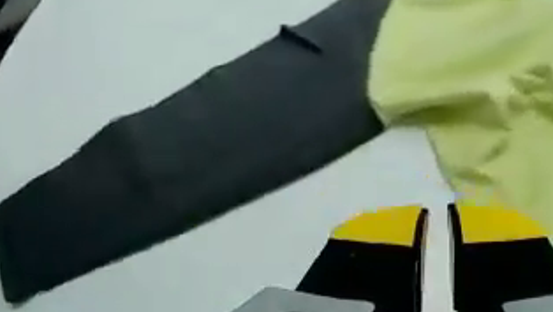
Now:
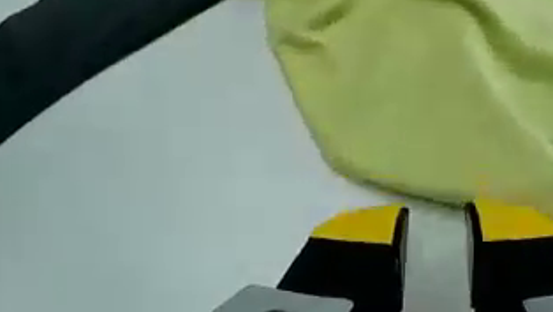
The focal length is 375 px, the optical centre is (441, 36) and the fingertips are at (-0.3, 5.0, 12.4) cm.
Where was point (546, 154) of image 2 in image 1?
out of view
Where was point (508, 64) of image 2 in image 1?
out of view
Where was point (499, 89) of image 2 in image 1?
out of view
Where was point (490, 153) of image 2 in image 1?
out of view
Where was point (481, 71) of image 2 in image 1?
out of view
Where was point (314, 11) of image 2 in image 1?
[483, 147]
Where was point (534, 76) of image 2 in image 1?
out of view
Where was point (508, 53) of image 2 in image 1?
out of view
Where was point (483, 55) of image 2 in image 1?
out of view
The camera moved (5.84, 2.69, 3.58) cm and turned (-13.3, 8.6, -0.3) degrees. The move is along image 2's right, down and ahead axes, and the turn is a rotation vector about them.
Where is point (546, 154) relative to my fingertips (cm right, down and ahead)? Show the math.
Same point in image 1: out of view, so can't triangulate
Depth by eye ≈ 15.0 cm
Right of the camera ≈ 4.5 cm
Down from the camera ≈ 5.0 cm
Offset = (right, down, depth) − fingertips = (4.5, 5.0, 15.0) − (-0.3, 5.0, 12.4) = (4.8, 0.0, 2.6) cm
Would closing now pinch that exact spot? no
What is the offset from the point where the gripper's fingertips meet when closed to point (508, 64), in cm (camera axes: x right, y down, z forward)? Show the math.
Same point in image 1: out of view, so can't triangulate
Depth by eye ≈ 19.0 cm
Right of the camera = (x − centre x) × depth ÷ focal length = (508 − 441) × 19.0 ÷ 375 = 3.4 cm
Down from the camera = (y − centre y) × depth ÷ focal length = (64 − 36) × 19.0 ÷ 375 = 1.4 cm
Offset = (right, down, depth) − fingertips = (3.4, 1.4, 19.0) − (-0.3, 5.0, 12.4) = (3.7, -3.6, 6.6) cm
Would closing now pinch that exact spot? no
